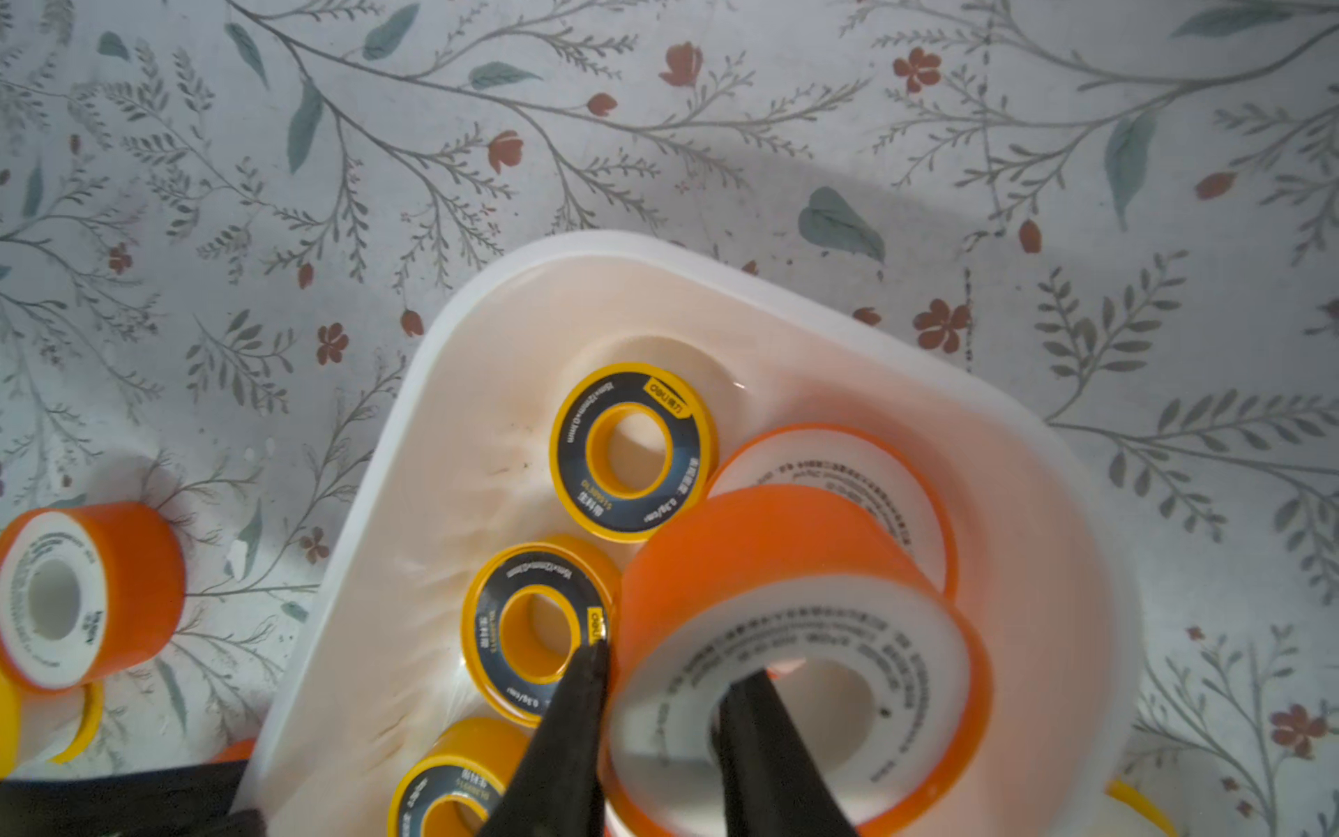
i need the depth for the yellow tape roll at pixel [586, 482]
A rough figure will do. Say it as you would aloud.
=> fifteen centimetres
